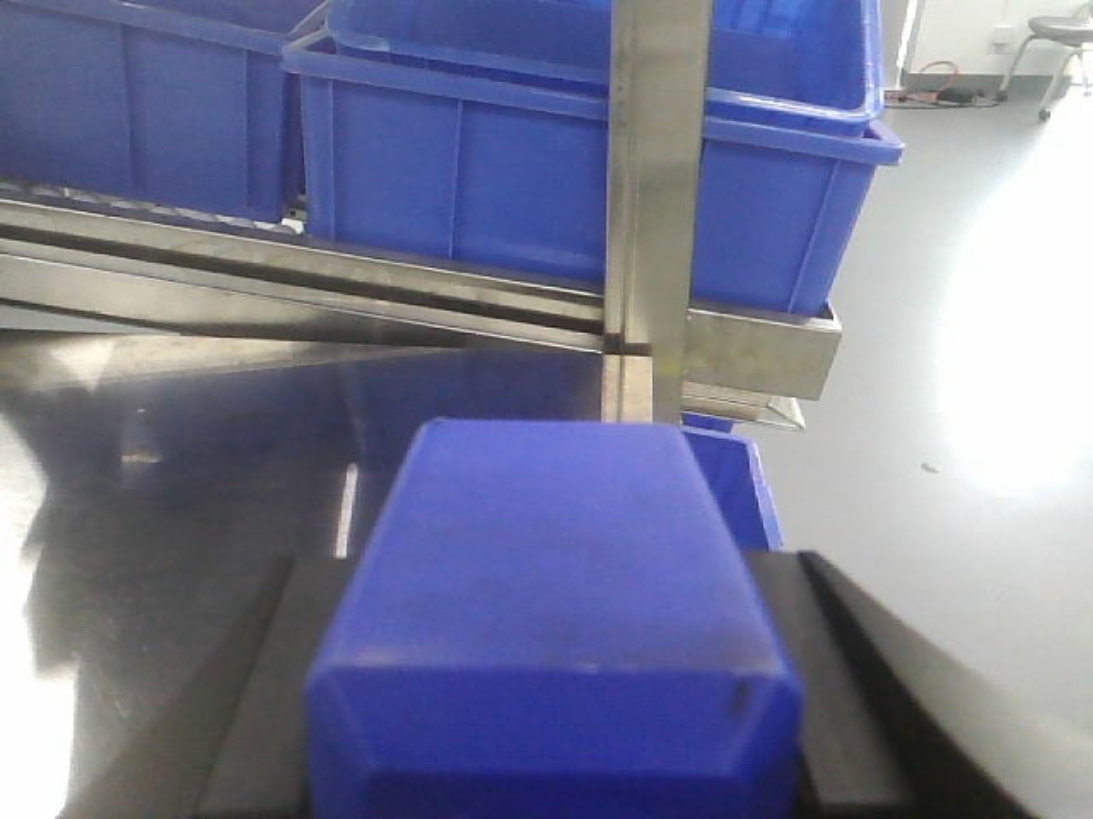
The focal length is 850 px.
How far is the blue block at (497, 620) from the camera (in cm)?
7.4
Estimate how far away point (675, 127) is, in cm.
58.3
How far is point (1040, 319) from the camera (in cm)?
247.7
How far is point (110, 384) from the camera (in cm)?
61.9
